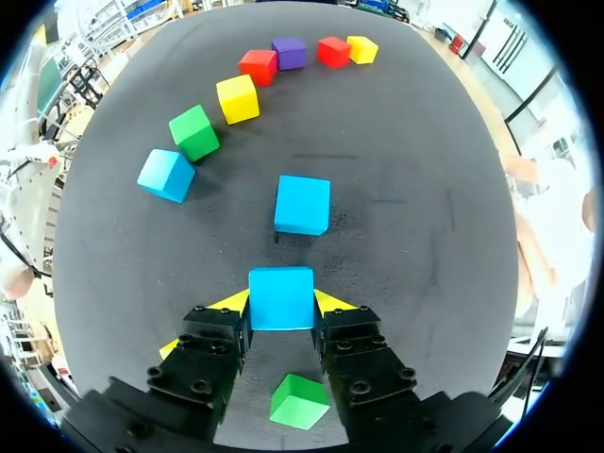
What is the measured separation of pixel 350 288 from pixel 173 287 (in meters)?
0.130

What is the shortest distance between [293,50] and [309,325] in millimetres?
235

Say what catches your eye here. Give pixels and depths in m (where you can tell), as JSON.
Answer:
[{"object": "green cube", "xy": [299, 401]}, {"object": "blue cube", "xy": [279, 298], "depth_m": 0.085}]

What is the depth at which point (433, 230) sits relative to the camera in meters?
0.138

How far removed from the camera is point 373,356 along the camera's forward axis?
5.4cm

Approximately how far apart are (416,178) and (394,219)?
4.8cm

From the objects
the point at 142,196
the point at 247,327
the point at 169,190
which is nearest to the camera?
the point at 247,327

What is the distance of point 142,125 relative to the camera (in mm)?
161

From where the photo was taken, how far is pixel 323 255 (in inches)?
5.28

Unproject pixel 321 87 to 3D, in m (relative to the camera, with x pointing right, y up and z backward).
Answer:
(0.033, 0.136, -0.171)

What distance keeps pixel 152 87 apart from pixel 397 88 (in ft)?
1.046

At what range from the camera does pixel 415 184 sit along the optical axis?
0.147 m

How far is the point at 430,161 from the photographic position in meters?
0.154

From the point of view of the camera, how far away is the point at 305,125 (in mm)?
158

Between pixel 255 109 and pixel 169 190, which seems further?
pixel 255 109

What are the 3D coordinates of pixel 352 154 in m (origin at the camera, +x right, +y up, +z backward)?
(0.052, 0.054, -0.152)

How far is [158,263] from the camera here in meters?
0.130

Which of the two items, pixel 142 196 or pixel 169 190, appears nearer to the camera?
pixel 169 190
